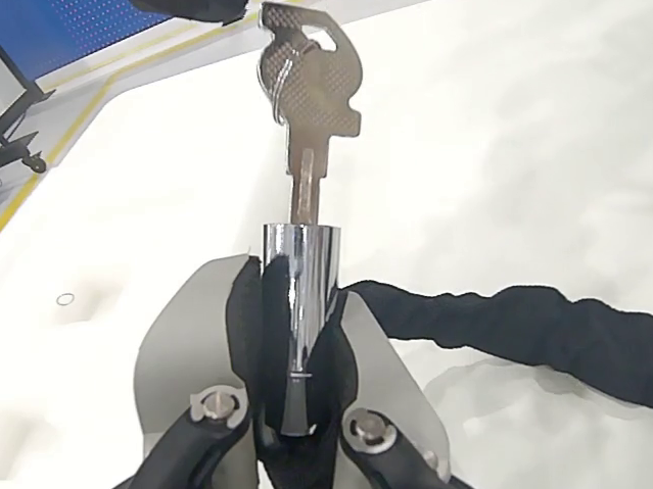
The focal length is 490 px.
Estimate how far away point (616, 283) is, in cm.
21.3
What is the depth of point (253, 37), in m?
2.554
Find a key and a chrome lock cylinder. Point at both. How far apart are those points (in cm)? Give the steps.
Key: pixel (314, 92), depth: about 10.9 cm
Chrome lock cylinder: pixel (305, 349), depth: about 11.1 cm
Difference across the image: about 5.8 cm
Depth difference = 11.1 - 10.9 = 0.2 cm
Straight-line distance = sqrt(difference across the image^2 + depth difference^2) = sqrt(5.8^2 + 0.2^2) = 5.8 cm
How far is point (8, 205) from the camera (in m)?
2.291
